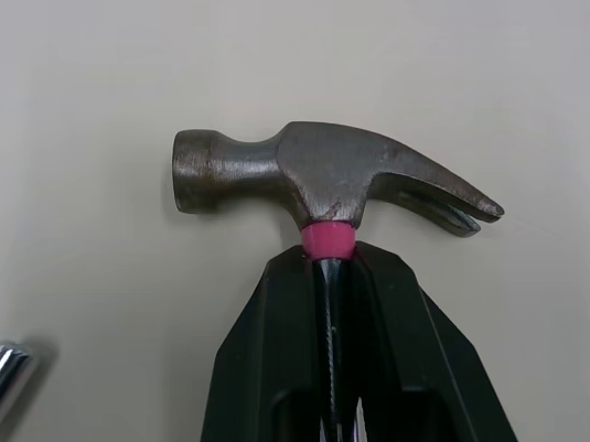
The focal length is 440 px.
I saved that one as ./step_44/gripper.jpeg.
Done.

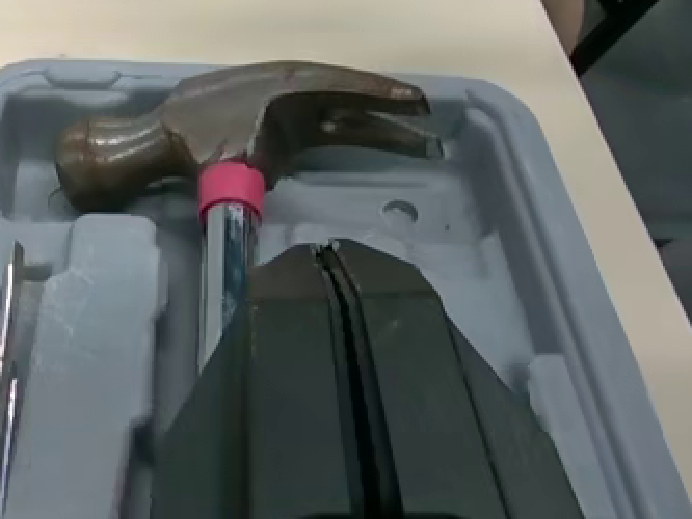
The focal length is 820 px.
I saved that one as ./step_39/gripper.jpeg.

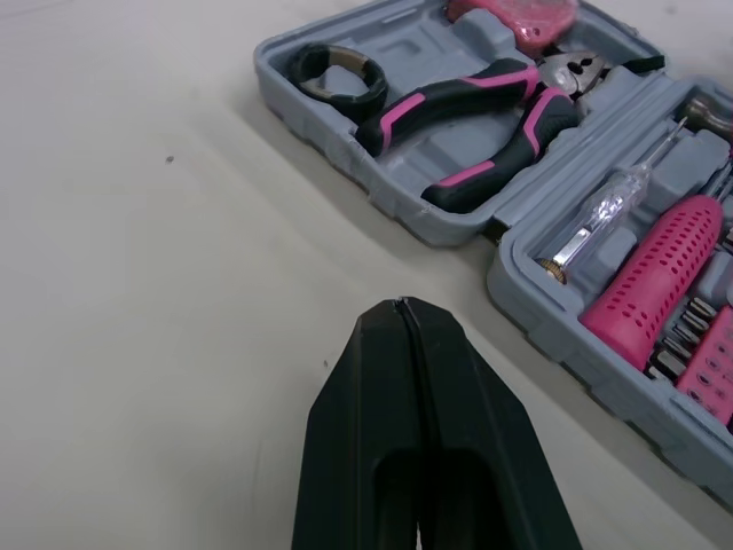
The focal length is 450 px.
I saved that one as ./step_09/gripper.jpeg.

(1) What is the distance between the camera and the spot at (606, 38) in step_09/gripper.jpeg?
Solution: Roughly 9.4 in from the viewpoint.
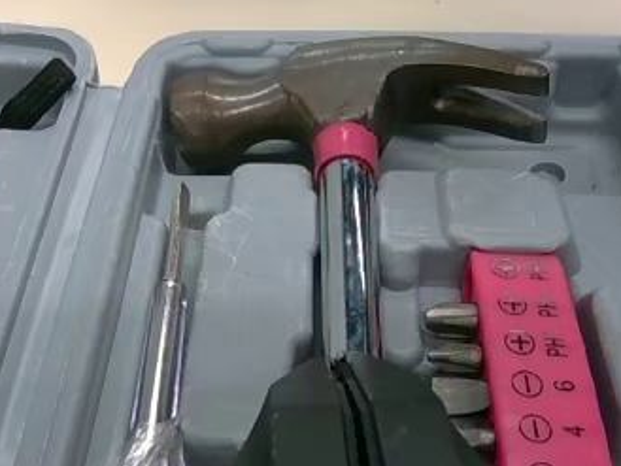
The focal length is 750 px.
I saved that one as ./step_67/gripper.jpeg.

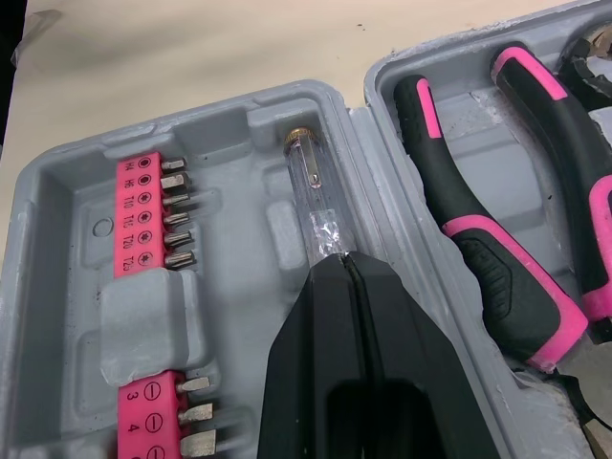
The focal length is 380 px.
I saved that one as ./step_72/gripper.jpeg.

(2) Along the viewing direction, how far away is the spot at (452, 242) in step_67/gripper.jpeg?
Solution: Around 5.0 in.
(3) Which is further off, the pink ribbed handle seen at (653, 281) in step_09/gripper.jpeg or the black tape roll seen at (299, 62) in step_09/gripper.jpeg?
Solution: The black tape roll lies farther out.
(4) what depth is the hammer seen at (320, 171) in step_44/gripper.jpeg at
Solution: The hammer seen at (320, 171) in step_44/gripper.jpeg sits about 3.7 in away.
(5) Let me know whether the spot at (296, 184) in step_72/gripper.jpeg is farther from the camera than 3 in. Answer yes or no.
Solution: Yes
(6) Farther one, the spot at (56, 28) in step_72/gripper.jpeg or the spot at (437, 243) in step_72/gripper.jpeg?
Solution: It's the spot at (56, 28) in step_72/gripper.jpeg.
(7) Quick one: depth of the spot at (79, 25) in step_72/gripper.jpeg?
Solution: Roughly 8.2 in.
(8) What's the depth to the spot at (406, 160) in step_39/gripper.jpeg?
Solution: Looks like 6.7 in.
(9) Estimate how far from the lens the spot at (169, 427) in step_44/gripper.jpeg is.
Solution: About 3.7 in from the camera.
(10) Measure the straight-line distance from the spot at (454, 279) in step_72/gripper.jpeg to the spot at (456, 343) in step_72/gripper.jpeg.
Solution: I'd say 0.7 in.
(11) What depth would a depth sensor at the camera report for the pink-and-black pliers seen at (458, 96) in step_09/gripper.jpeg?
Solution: 7.2 in from the camera.
